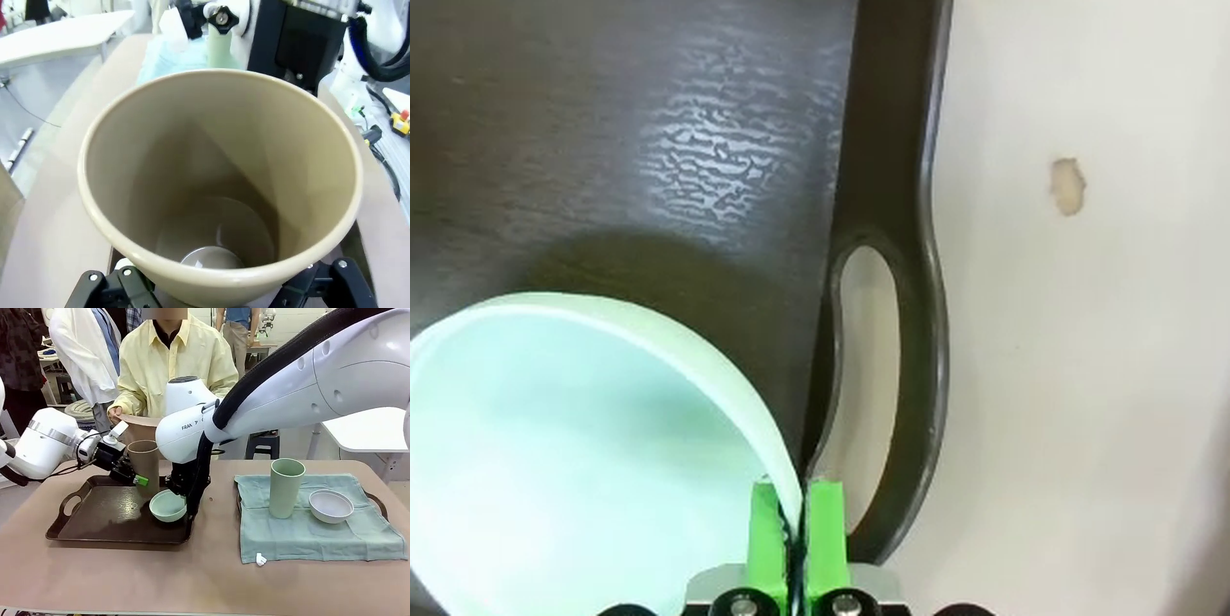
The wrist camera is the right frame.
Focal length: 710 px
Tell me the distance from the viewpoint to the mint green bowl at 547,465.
It's roughly 176 millimeters from the lens.
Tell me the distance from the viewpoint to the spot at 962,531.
It's roughly 220 millimeters from the lens.
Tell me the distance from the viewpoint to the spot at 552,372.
It's roughly 165 millimeters from the lens.
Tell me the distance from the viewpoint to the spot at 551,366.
It's roughly 164 millimeters from the lens.
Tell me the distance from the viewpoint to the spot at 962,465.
It's roughly 212 millimeters from the lens.
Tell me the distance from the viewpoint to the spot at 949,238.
It's roughly 190 millimeters from the lens.
